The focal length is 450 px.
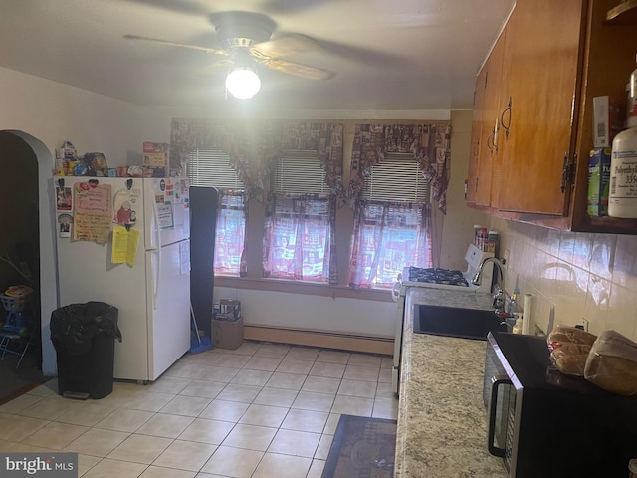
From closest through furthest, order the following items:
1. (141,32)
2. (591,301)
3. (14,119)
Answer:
(591,301) → (141,32) → (14,119)

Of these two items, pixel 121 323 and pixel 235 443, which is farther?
pixel 121 323

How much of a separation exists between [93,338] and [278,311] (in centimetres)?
172

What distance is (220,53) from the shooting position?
82.6 inches

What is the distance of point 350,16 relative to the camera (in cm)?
172

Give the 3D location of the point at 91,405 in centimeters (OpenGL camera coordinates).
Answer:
(-159, -116, -313)

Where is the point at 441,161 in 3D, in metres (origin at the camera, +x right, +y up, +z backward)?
(1.06, 0.67, -3.88)

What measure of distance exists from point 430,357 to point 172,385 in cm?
235

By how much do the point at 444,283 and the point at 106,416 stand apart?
2.51 m

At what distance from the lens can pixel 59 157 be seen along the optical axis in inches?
131

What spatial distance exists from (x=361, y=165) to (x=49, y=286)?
2730 mm

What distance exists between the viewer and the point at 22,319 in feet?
12.7

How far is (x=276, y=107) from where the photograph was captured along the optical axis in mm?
4059

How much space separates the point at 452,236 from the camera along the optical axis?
3.99 metres

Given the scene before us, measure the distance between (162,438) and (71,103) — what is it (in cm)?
254

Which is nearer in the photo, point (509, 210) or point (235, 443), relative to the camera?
point (509, 210)

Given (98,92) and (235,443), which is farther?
(98,92)

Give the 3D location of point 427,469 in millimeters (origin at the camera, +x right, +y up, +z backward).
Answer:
(274, -579, -1127)

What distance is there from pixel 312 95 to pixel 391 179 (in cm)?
109

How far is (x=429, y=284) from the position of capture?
323cm

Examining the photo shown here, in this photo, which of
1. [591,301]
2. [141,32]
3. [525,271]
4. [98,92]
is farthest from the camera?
[98,92]

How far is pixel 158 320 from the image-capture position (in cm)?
346

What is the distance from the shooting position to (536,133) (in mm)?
1173
